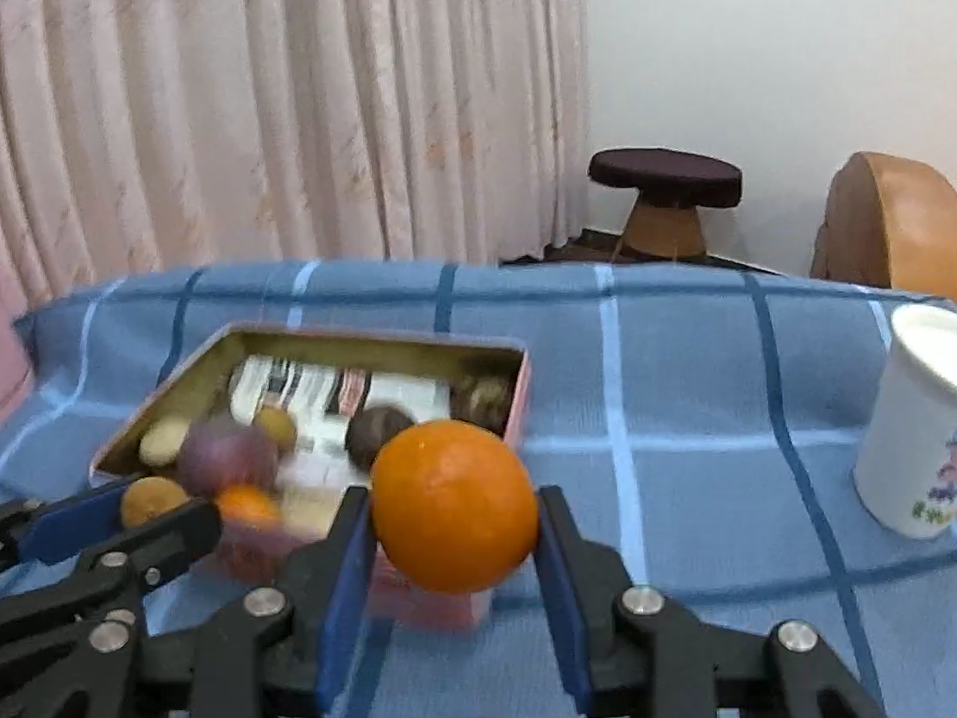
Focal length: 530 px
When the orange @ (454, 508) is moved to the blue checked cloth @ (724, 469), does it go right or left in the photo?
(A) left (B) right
(B)
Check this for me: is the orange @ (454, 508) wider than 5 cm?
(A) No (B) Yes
(A)
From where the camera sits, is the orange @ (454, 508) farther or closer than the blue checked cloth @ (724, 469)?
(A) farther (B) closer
(B)
